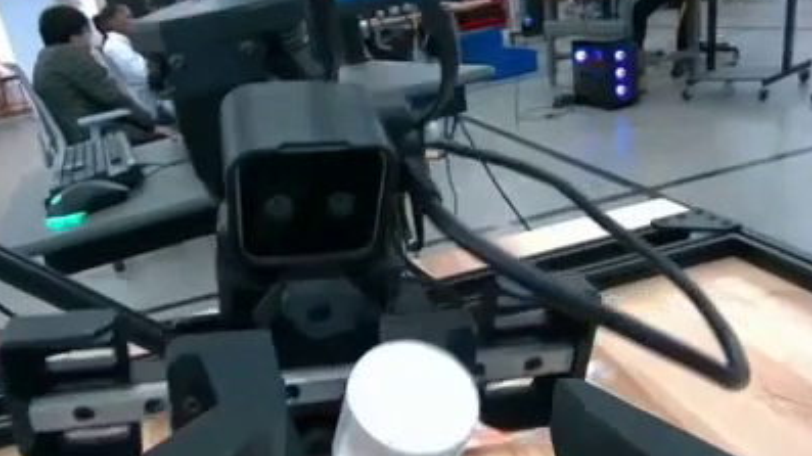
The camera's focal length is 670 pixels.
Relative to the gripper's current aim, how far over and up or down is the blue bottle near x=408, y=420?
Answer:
0.2 cm to the left, 0.4 cm down
